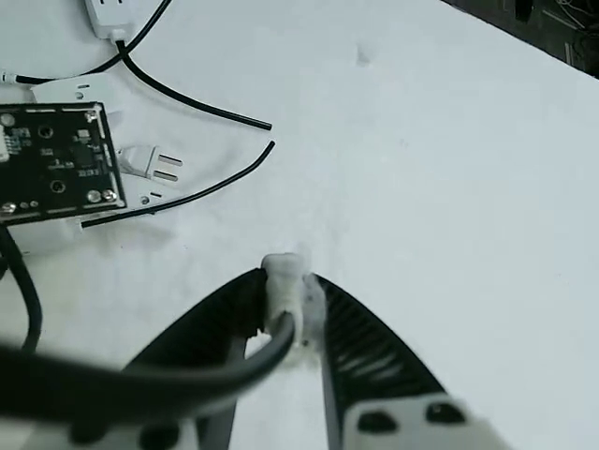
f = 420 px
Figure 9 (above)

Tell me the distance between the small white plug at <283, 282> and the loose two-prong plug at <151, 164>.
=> about 7.4 inches
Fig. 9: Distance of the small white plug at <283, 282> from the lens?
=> about 4.9 inches
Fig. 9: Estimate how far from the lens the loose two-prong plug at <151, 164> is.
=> about 10.9 inches
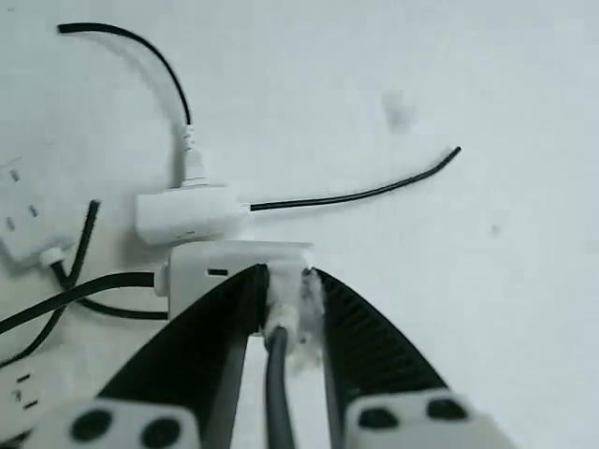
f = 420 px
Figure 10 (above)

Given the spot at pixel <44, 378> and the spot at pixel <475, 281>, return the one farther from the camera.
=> the spot at pixel <475, 281>
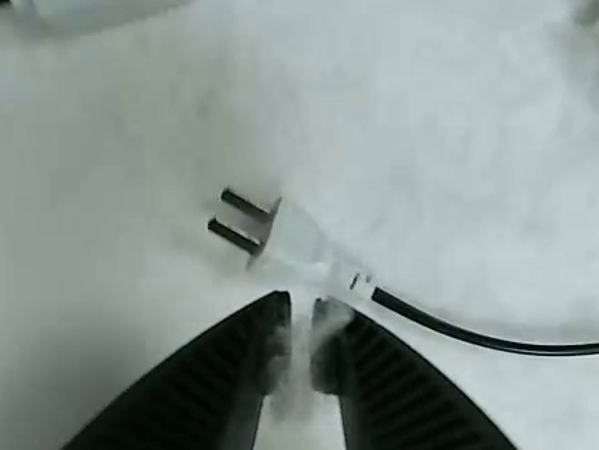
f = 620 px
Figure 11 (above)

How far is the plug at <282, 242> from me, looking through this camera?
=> about 7.3 inches
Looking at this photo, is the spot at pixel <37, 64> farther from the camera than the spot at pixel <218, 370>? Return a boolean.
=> true
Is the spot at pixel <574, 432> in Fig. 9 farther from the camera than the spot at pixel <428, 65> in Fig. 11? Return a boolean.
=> true
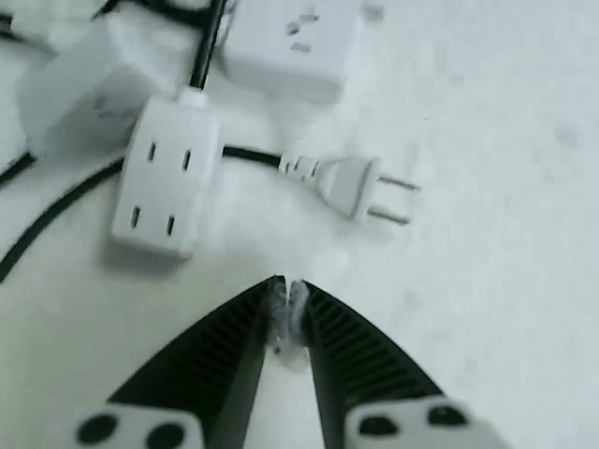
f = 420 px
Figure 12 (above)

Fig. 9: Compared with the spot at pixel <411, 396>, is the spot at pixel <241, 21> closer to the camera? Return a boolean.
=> false
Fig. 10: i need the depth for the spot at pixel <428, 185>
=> about 9.8 inches
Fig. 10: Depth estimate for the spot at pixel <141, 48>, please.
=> about 10.4 inches
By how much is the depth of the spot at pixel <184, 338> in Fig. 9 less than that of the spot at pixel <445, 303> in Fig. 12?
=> 2.2 inches
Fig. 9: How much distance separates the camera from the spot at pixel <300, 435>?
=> about 10.6 inches
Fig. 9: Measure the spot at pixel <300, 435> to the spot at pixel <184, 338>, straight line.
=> about 7.9 inches
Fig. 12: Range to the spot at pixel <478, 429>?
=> about 2.9 inches
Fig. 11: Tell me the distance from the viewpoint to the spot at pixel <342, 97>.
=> about 7.6 inches
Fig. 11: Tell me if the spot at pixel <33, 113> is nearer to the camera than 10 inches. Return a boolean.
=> true
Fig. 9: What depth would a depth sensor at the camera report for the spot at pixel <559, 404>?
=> about 13.5 inches
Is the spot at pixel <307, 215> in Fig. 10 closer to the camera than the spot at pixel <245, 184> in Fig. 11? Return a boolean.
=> false
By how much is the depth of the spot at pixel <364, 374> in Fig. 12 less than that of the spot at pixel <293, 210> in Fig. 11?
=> 3.9 inches
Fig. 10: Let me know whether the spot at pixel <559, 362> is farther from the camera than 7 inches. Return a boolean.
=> true
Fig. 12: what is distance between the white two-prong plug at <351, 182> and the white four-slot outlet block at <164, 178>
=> about 2.7 inches
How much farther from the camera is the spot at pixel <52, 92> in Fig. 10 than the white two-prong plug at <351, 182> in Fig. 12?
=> 3.6 inches
